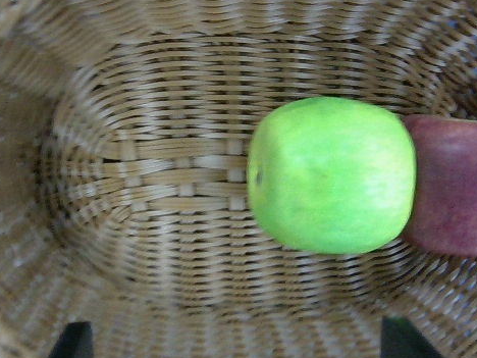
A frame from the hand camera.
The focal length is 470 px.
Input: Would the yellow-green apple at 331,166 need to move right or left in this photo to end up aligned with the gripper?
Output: left
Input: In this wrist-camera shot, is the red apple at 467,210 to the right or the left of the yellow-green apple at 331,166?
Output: right
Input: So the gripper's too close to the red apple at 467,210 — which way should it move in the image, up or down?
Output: down
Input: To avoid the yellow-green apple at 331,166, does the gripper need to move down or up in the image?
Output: down
